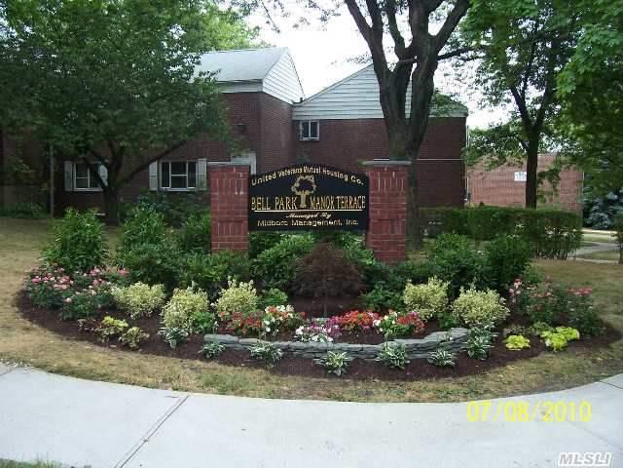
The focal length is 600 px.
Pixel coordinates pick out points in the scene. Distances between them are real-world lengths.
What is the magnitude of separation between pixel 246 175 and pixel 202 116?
39.8 ft

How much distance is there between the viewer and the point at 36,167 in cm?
2569

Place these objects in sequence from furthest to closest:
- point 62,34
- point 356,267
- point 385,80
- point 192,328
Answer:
point 62,34 > point 385,80 > point 356,267 > point 192,328

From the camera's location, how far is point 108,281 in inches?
326

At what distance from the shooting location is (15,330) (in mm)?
6906

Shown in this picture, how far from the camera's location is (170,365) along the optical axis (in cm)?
579

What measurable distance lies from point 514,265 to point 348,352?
339 centimetres

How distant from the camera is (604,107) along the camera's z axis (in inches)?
366

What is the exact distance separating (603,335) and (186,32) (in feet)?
57.1

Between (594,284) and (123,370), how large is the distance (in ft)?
27.5

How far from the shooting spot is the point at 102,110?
18.3 meters

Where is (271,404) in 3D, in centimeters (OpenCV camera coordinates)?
(-32, 136, 482)

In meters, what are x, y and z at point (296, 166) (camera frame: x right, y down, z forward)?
(-0.21, -0.96, 8.57)

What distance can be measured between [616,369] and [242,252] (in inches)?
192

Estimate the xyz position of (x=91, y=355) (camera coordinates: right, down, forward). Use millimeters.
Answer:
(-2206, 1213, 6020)

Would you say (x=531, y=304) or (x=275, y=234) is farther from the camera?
(x=275, y=234)

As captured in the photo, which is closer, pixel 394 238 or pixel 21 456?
pixel 21 456

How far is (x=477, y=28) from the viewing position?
33.1 ft

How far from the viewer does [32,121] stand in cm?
1730

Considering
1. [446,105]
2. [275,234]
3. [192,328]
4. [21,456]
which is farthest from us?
[446,105]

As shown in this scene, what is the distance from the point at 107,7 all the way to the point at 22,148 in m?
9.72

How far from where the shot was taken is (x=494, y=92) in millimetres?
22750
